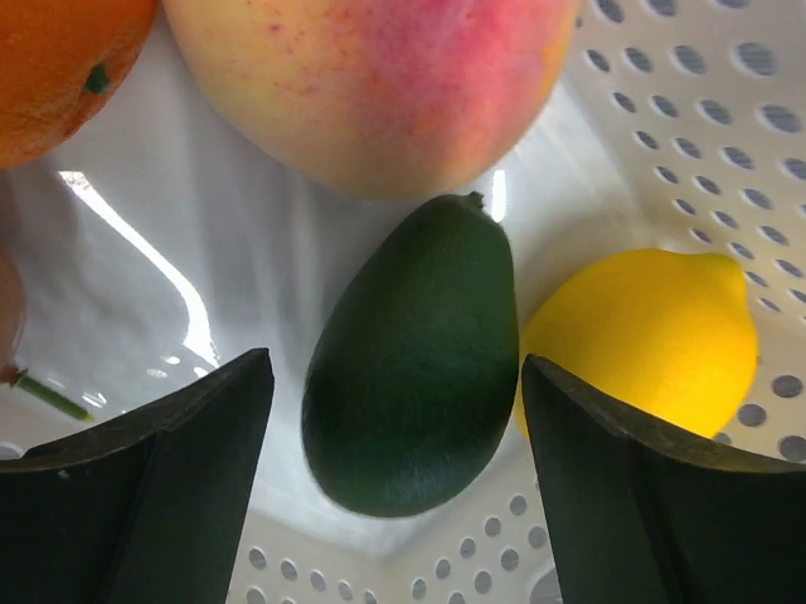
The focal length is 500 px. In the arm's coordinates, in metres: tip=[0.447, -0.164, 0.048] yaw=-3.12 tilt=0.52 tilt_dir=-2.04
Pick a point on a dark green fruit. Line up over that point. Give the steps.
Dark green fruit: at (412, 371)
Spot straight below the gripper: (396, 359)
Offset right in the picture ≈ -0.003 m
Offset up in the picture ≈ 0.013 m (measured parallel to the ground, though from here the point appears below the landing spot)
Picture right, in the arm's axes = (cos(yaw), sin(yaw)) = (cos(-3.12), sin(-3.12)) = (-1.000, -0.022)
Picture up, in the arm's axes = (-sin(yaw), cos(yaw)) = (0.022, -1.000)
Move = offset right × picture right + offset up × picture up = -0.003 × (-1.000, -0.022) + 0.013 × (0.022, -1.000) = (0.003, -0.013) m
Target = tip + move = (0.447, -0.164) + (0.003, -0.013) = (0.450, -0.177) m
Distance to move = √(0.003² + (-0.013)²) = 0.013 m
Lined up already (within 0.02 m)? 0.013 < 0.02, so yes
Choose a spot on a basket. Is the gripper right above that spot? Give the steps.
Basket: at (668, 144)
Spot straight below the gripper: (396, 359)
Offset right in the picture ≈ 0.073 m
Offset up in the picture ≈ 0.062 m
Picture right, in the arm's axes = (cos(yaw), sin(yaw)) = (cos(-3.12), sin(-3.12)) = (-1.000, -0.022)
Picture up, in the arm's axes = (-sin(yaw), cos(yaw)) = (0.022, -1.000)
Move = offset right × picture right + offset up × picture up = 0.073 × (-1.000, -0.022) + 0.062 × (0.022, -1.000) = (-0.072, -0.064) m
Target = tip + move = (0.447, -0.164) + (-0.072, -0.064) = (0.375, -0.228) m
Distance to move = √((-0.072)² + (-0.064)²) = 0.096 m
Lined up (within 0.02 m)? 0.096 ≥ 0.02, so no
